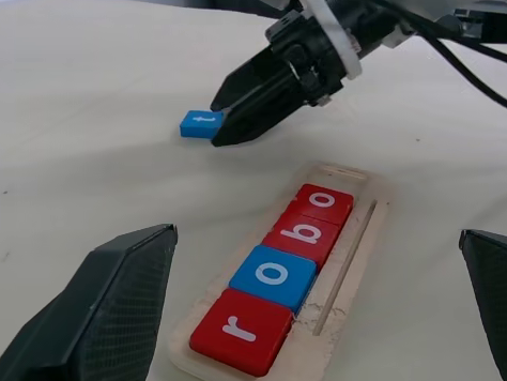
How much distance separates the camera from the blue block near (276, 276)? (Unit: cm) 17.9 cm.
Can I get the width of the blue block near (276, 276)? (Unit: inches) 1.2 in.
